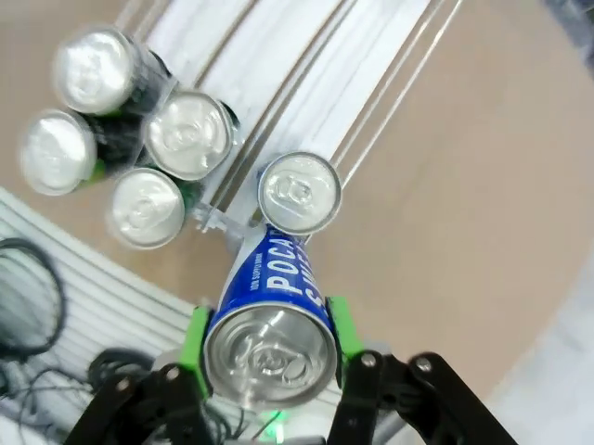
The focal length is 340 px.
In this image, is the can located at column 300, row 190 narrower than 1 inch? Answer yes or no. no
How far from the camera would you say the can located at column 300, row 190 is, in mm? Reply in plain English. The camera is separated from the can located at column 300, row 190 by 200 millimeters.
